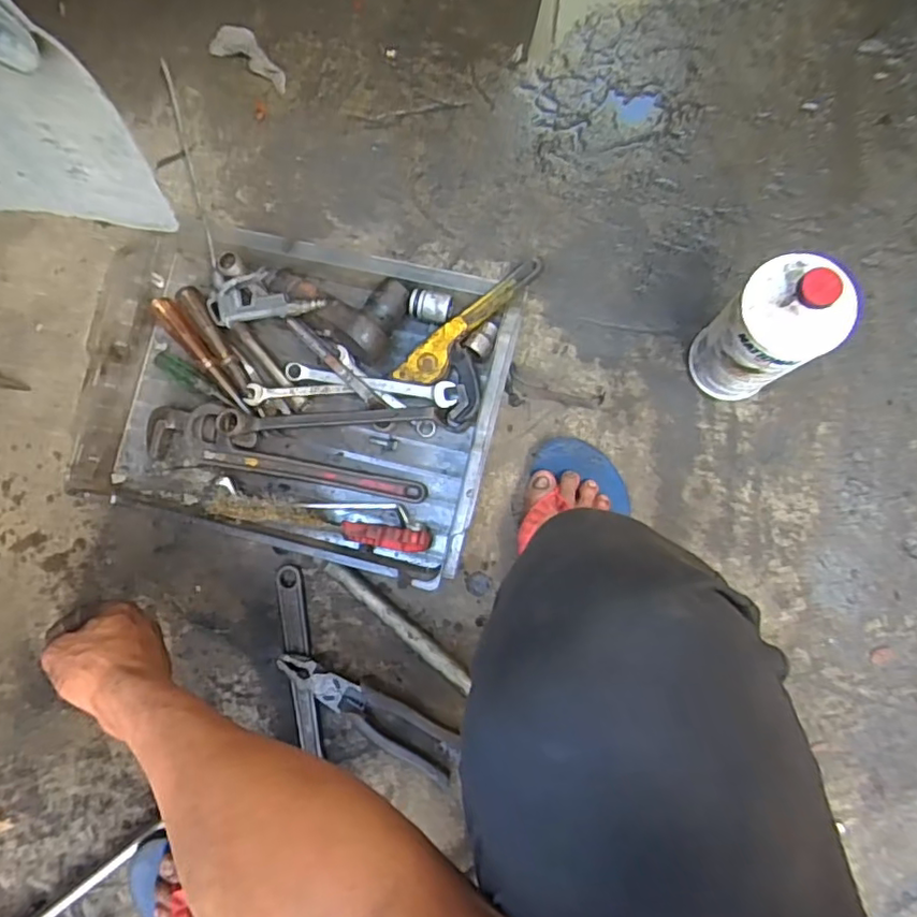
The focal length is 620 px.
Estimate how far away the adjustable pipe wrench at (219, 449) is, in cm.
69.9
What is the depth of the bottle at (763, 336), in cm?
57.0
